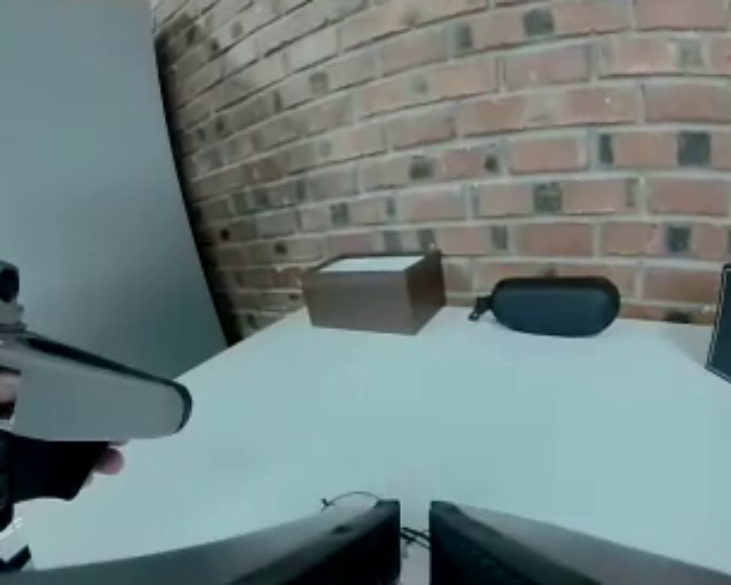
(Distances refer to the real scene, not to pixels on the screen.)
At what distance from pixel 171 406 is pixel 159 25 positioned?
1049 mm

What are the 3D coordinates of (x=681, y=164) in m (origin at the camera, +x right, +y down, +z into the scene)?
(0.382, -0.169, 0.341)

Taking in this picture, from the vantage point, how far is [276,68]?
2.048ft

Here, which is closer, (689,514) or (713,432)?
(689,514)

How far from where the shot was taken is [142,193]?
2.352 feet

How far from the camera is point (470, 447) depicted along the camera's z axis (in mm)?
280

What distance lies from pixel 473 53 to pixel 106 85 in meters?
0.704

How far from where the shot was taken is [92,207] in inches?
24.84

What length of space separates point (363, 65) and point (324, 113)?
107mm

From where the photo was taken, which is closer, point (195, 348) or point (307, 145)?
point (307, 145)

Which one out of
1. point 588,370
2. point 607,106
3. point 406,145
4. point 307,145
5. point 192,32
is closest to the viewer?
point 588,370

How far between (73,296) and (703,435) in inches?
36.62

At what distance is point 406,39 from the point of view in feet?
1.586

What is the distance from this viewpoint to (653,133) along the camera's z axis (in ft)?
1.151

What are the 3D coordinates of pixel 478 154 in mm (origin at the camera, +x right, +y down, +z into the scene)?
(156, -199, 488)

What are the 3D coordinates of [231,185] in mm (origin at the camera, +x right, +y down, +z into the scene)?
(-303, -241, 797)

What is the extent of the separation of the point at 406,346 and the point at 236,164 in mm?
565

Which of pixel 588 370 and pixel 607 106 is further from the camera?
pixel 607 106

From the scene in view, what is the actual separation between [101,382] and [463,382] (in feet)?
1.073

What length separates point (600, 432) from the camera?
0.254m

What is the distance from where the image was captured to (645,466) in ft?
0.677

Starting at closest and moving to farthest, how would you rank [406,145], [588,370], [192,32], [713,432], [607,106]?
[713,432] → [588,370] → [607,106] → [406,145] → [192,32]

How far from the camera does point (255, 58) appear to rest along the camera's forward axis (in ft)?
2.111
